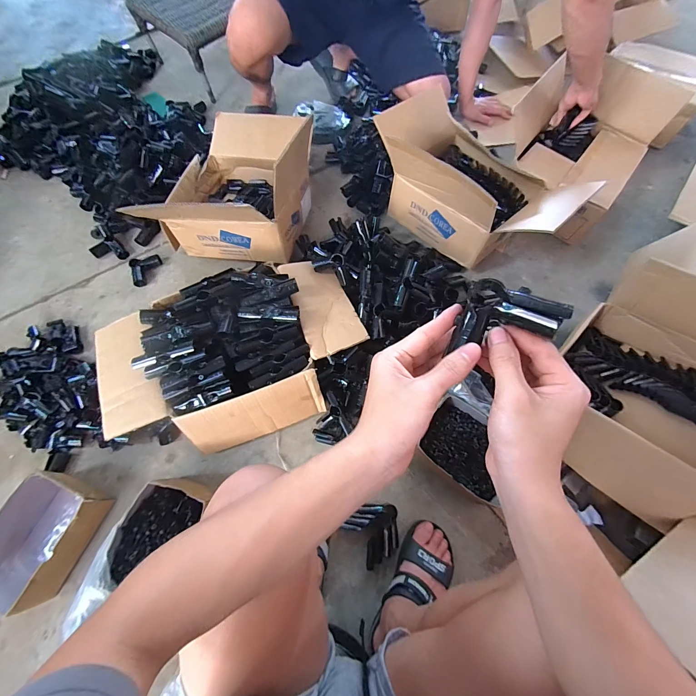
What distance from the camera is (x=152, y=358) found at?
0.641 m

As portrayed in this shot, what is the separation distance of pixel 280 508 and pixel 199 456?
1.938 ft

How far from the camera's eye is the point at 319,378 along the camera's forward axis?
28.40 inches

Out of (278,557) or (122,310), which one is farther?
(122,310)

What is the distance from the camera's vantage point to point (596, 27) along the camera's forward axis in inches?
27.64

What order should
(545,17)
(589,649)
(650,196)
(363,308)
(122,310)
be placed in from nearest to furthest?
1. (589,649)
2. (363,308)
3. (122,310)
4. (650,196)
5. (545,17)

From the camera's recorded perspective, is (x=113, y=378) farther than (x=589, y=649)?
Yes

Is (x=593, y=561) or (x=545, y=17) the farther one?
(x=545, y=17)

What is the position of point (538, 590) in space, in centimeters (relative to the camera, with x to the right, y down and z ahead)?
(14.9, 19.0, 24.8)

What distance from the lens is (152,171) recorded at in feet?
3.115

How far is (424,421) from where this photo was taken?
24.7cm

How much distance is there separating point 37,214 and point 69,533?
3.289ft

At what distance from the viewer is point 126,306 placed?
893mm

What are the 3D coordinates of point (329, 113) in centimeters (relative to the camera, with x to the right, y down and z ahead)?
(-6.8, -86.1, 116.6)

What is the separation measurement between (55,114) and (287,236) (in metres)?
1.022

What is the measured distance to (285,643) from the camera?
1.052 ft

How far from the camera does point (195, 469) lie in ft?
2.433

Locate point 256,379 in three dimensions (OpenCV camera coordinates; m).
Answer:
(-0.194, 0.066, 0.668)

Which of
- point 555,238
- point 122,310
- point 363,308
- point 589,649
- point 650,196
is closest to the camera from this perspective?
point 589,649

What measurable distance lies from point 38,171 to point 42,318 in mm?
585

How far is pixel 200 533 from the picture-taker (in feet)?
0.828

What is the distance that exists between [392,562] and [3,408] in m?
0.955

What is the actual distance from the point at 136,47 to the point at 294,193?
1228 mm
